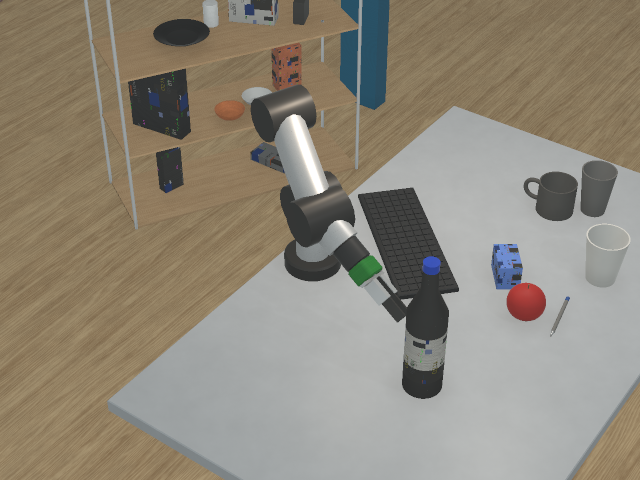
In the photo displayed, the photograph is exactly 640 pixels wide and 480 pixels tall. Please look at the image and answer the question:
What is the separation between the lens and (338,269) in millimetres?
2433

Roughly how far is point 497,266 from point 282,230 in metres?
1.724

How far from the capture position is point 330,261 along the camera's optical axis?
7.912 feet

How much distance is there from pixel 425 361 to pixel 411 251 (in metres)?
0.421

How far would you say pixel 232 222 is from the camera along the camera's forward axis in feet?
13.323

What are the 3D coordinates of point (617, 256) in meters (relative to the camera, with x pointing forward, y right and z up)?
(2.337, 0.602, -0.033)

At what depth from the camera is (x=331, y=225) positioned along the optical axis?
7.158ft

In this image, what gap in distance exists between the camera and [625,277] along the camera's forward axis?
242.6 centimetres

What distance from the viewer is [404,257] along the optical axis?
2.450 metres

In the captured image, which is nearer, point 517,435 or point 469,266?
point 517,435

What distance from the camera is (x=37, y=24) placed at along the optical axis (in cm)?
518.8

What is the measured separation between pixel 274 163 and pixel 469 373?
7.182 ft

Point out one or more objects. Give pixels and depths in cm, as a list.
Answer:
- bottle (425, 336): 205.5 cm
- mug (554, 195): 253.4 cm

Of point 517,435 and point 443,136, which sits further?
point 443,136

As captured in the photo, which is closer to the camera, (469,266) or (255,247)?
(469,266)

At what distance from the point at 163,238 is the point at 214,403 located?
1902 millimetres

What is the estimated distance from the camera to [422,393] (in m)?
2.146

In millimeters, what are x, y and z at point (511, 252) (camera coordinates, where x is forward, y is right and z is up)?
(2397, 398, -26)
